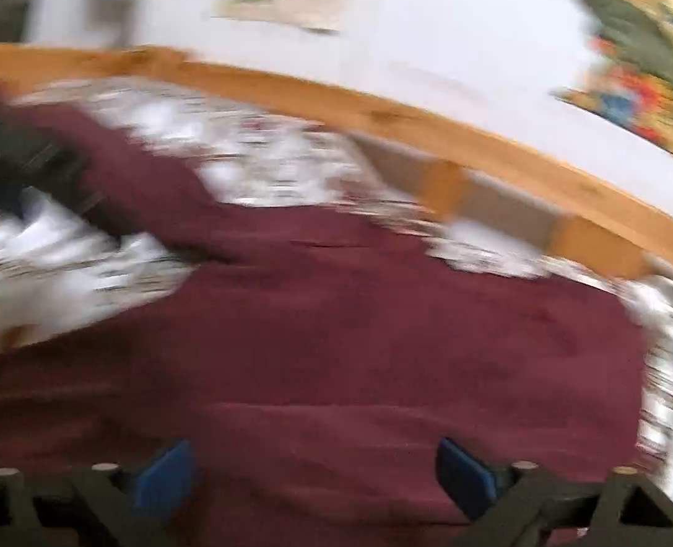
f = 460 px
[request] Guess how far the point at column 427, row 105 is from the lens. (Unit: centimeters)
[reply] That's 63.7 centimeters.
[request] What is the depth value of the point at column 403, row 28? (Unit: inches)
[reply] Depth: 24.5 inches.
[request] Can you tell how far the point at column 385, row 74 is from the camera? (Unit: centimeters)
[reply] Roughly 65.2 centimeters from the viewpoint.
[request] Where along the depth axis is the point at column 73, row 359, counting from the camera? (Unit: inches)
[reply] That's 10.0 inches.
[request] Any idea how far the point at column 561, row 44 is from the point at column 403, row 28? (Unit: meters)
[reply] It comes to 0.233 meters.
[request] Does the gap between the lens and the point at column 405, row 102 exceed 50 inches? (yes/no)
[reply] no
